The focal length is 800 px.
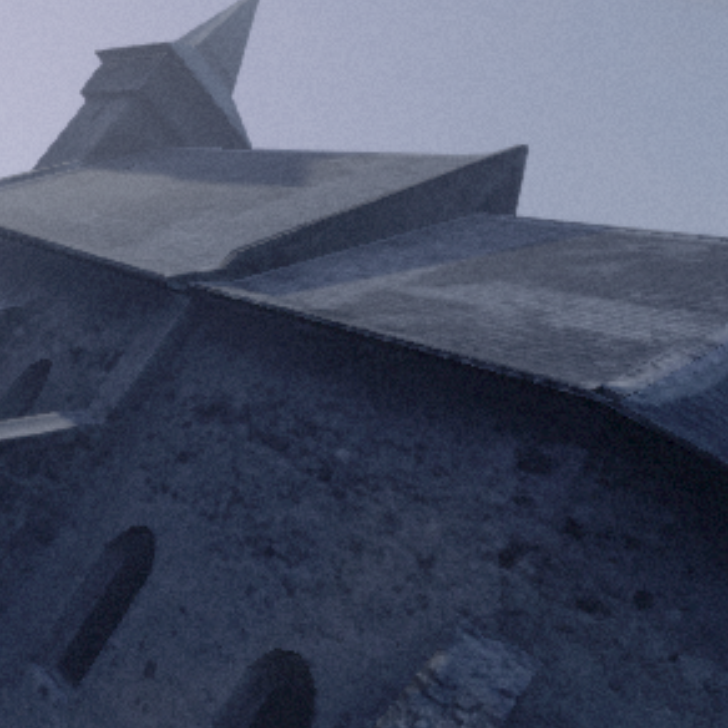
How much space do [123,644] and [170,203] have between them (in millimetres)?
9900

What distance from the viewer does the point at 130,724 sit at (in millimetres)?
7958

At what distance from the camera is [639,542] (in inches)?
278

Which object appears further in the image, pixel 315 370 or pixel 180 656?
pixel 315 370

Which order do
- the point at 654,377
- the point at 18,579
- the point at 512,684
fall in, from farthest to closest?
1. the point at 18,579
2. the point at 654,377
3. the point at 512,684

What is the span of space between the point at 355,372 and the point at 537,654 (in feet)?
11.7

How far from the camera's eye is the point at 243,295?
33.3ft

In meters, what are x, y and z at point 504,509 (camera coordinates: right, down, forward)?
(1.17, 1.28, 7.30)

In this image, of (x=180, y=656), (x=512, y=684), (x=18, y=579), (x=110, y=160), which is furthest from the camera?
(x=110, y=160)

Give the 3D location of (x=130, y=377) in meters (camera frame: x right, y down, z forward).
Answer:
(-3.26, 0.19, 10.65)

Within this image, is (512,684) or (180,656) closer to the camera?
(512,684)

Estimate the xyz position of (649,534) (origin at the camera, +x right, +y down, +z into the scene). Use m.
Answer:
(2.29, 1.41, 7.09)

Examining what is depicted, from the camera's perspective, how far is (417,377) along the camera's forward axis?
8.61 metres

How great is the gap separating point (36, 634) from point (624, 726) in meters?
6.63

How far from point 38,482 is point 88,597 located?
1.64 meters

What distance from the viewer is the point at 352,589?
7.59 metres

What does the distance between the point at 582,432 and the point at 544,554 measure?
3.71 feet

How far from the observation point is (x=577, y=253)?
39.1 feet

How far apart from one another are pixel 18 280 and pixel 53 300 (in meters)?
1.74

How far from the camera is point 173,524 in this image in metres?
9.21

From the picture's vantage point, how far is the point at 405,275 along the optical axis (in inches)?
442

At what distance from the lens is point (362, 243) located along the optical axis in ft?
43.2

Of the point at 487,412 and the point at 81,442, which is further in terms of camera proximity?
the point at 81,442
